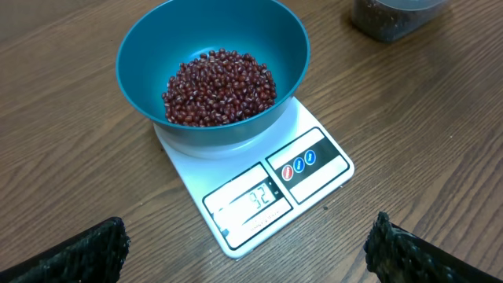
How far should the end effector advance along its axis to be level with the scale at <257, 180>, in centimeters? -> 13.6 centimeters
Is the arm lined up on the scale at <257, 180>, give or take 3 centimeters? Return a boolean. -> false
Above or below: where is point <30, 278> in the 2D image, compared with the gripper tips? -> below
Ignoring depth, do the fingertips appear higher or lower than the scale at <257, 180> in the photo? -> lower
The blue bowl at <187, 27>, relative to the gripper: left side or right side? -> left
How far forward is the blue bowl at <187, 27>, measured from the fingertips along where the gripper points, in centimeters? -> 23.2 centimeters
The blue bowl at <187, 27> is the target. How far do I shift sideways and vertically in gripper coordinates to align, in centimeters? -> left: 7.0 centimeters / up: 6.2 centimeters
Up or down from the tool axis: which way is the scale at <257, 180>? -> down
